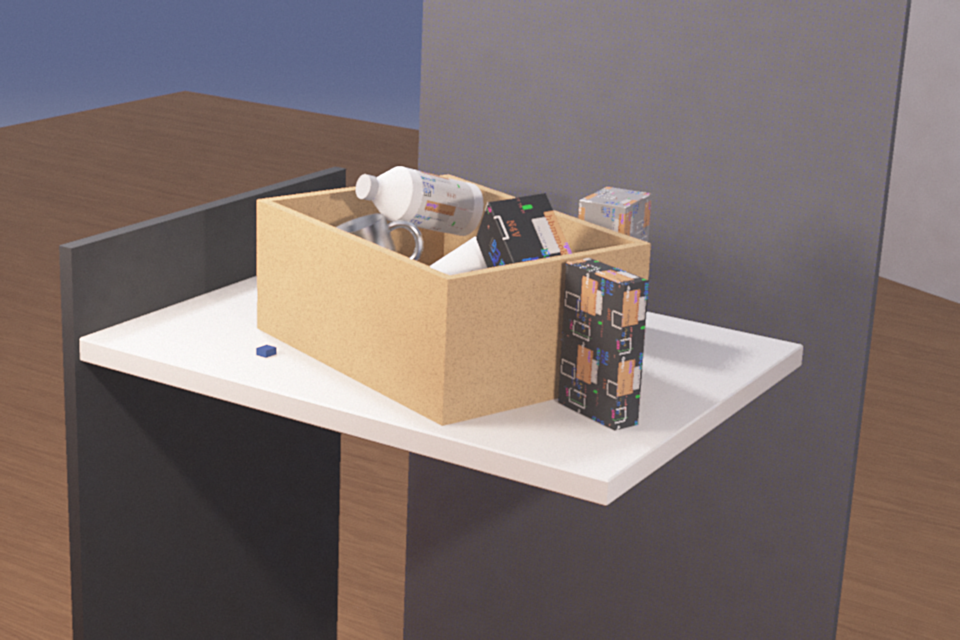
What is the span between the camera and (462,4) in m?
2.651

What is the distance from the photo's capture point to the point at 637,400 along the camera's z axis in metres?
1.916

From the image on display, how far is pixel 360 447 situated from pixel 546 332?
2.120 m

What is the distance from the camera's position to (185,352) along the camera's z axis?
2.098 m

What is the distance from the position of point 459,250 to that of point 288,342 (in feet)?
0.826

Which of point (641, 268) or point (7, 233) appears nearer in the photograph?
point (641, 268)

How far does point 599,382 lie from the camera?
1.916m

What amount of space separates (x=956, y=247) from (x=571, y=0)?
3.116m

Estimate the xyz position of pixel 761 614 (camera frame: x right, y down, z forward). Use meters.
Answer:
(0.434, 0.454, 2.636)

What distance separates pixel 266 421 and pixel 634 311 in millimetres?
813

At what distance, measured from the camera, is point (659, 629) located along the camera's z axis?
8.994 ft

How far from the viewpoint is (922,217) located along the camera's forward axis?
544.3cm

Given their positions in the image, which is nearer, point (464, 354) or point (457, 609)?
point (464, 354)

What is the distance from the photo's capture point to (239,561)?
2520 millimetres

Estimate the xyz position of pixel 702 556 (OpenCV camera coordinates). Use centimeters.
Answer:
(34.7, 36.8, 266.6)

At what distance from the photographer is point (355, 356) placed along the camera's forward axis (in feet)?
6.627

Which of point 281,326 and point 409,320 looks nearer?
point 409,320

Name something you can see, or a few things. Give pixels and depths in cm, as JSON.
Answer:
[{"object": "box", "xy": [603, 343], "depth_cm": 189.9}]
